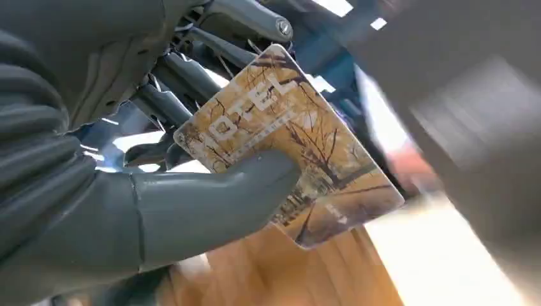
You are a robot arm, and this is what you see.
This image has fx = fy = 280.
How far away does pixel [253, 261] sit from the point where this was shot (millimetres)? Approx. 251 millimetres
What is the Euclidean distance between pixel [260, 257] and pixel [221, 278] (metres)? Approx. 0.055 metres
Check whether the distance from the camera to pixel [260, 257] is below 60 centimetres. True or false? True
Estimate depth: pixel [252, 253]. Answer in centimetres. Approx. 25.2 centimetres
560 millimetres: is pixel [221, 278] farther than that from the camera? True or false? False
